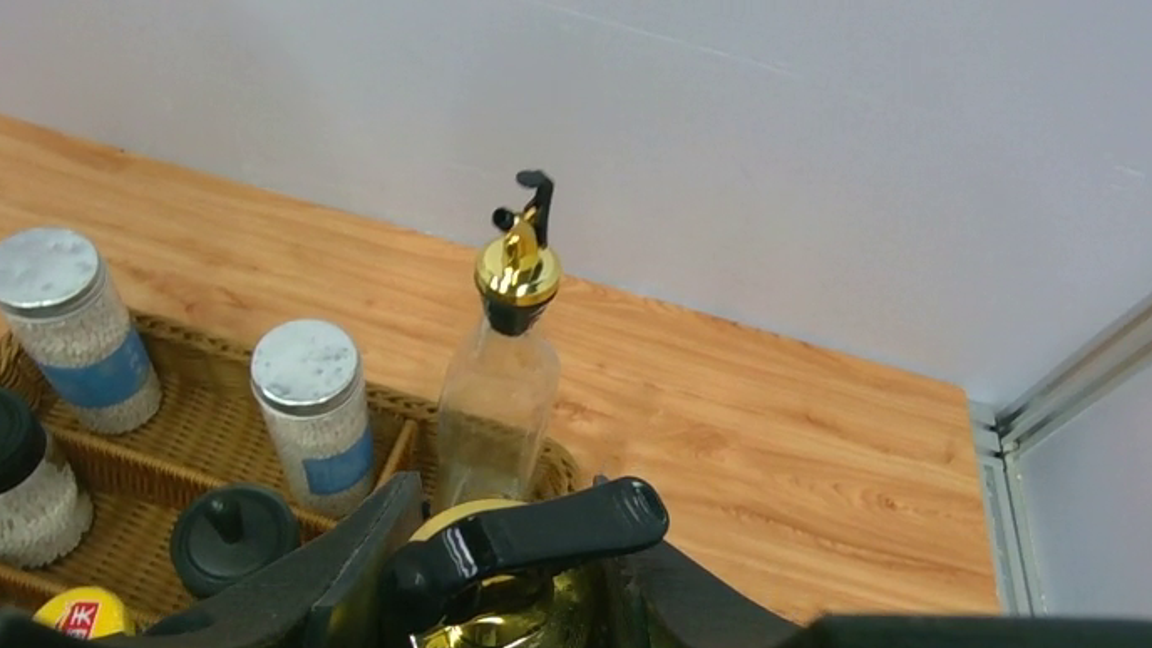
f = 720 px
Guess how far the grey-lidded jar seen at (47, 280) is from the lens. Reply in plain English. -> The range from the camera to the grey-lidded jar seen at (47, 280) is 38.6 cm.
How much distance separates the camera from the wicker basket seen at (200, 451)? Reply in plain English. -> The distance between the camera and the wicker basket seen at (200, 451) comes out to 50.9 cm.
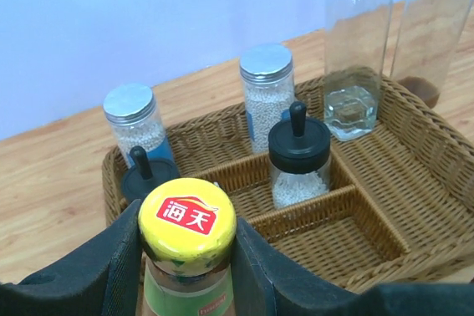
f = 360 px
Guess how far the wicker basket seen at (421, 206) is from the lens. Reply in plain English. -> The range from the camera to the wicker basket seen at (421, 206) is 40.1 cm.
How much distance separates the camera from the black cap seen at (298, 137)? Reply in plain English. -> The distance between the camera and the black cap seen at (298, 137) comes out to 35.7 cm.
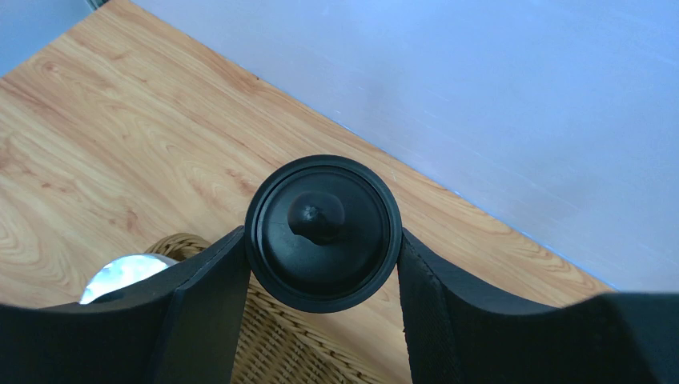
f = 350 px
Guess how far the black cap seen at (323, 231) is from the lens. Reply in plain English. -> The range from the camera to the black cap seen at (323, 231) is 10.5 cm.
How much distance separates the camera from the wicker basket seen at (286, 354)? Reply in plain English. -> The distance between the camera and the wicker basket seen at (286, 354) comes out to 33.0 cm.
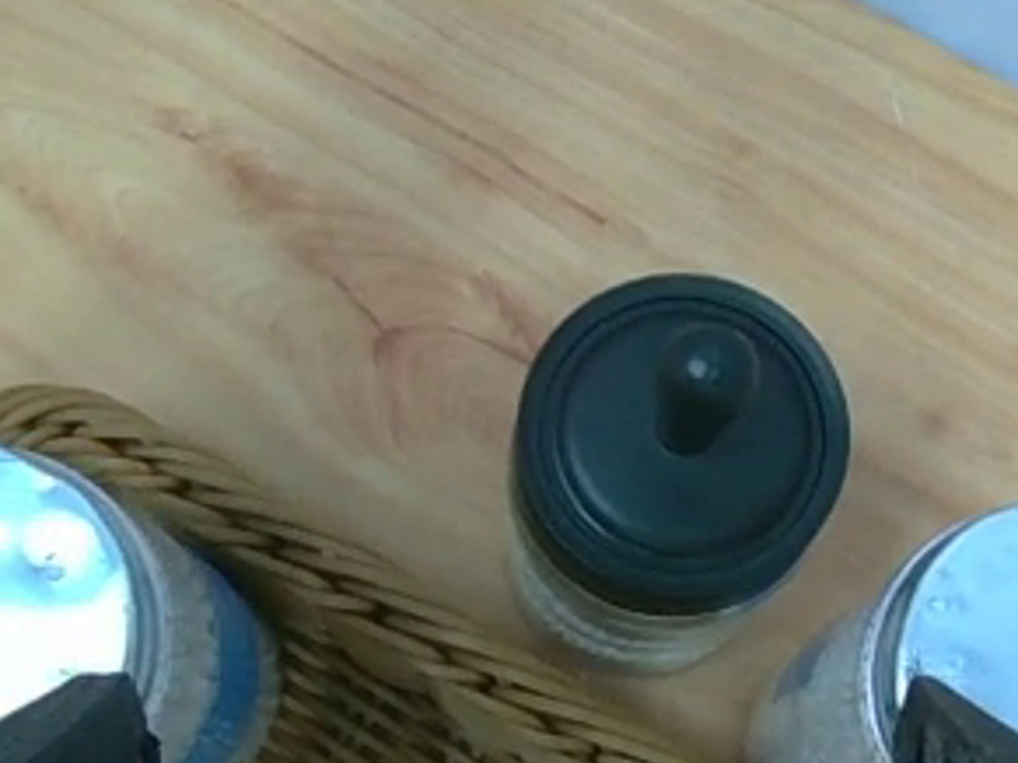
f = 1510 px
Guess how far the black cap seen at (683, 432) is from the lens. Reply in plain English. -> The range from the camera to the black cap seen at (683, 432) is 26.1 cm.
